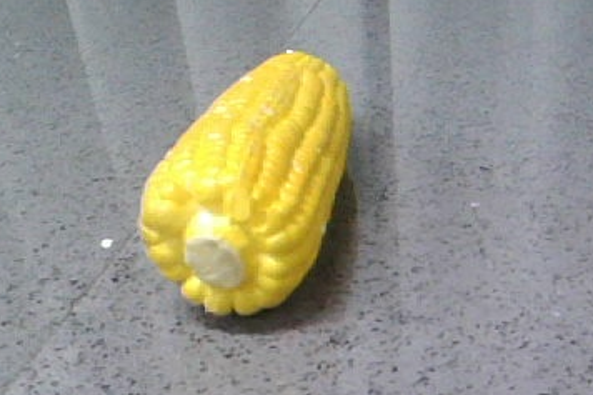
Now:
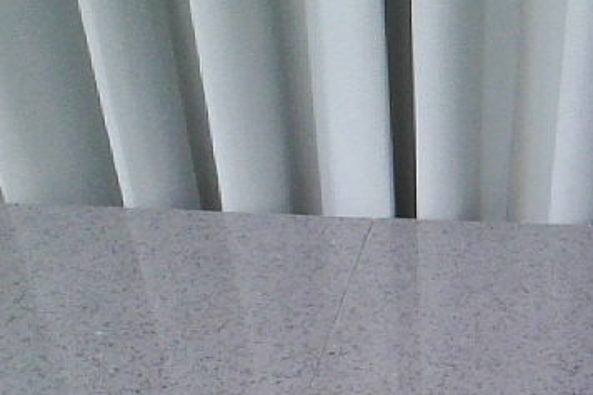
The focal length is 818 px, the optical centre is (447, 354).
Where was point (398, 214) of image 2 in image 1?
out of view
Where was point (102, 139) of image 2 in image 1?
out of view
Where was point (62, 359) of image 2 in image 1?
out of view
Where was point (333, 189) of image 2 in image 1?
out of view
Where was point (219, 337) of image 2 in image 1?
[155, 45]
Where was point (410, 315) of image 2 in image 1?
[379, 34]
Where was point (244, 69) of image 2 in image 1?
out of view
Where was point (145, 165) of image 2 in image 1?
out of view
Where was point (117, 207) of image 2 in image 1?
out of view
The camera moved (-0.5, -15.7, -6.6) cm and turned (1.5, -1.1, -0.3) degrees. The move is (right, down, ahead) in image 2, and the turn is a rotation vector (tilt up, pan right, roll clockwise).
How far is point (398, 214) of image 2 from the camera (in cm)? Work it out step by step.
Same point in image 1: out of view, so can't triangulate
Depth by eye ≈ 73.5 cm
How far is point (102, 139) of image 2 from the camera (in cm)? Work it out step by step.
Same point in image 1: out of view, so can't triangulate
Depth by eye ≈ 73.3 cm
